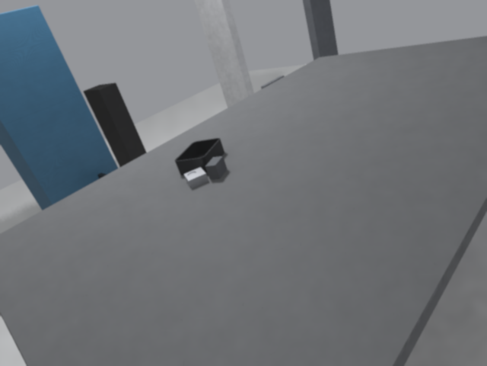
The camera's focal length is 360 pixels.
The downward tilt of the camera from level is 26°.
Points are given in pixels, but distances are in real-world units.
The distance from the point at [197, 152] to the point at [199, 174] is 9 in.
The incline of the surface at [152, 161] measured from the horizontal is 0°.
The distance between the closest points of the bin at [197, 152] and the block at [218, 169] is 1 in.
